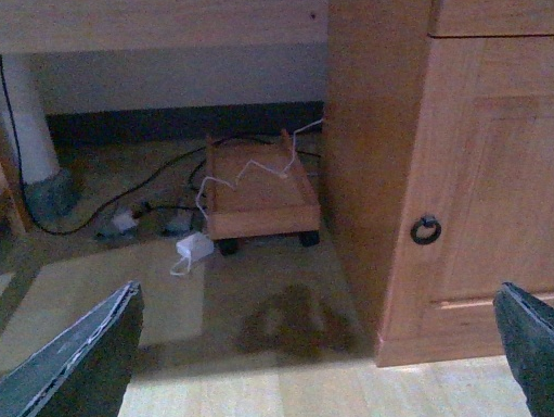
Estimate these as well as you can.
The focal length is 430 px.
Prompt: How far are point (549,348) and point (75,305) from each other? Give it in millimeters. Answer in a sentence.
Response: The estimated distance from point (75,305) to point (549,348) is 915 mm.

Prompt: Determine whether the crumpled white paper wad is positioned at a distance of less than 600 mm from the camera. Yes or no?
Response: I can't see the crumpled white paper wad here.

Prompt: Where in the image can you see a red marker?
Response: No red marker in view, so I can't say.

Prompt: what depth is the white adapter at
Give it in millimeters. Answer in a sentence.
Response: The distance between the camera and the white adapter comes out to 986 mm.

Prompt: how far is point (490,199) from point (493,219) in real life
Give it in millimeters. Answer in a sentence.
Response: The distance of point (493,219) from point (490,199) is about 35 mm.

